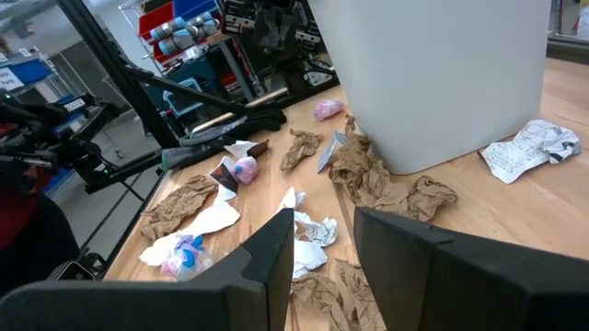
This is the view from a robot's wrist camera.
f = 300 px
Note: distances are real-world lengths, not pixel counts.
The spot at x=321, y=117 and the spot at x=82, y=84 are 482 cm apart.
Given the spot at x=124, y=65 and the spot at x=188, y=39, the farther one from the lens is the spot at x=188, y=39.
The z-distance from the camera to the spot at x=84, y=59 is 414 cm.
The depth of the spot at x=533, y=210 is 25 cm.
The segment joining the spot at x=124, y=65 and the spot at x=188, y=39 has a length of 210 cm.
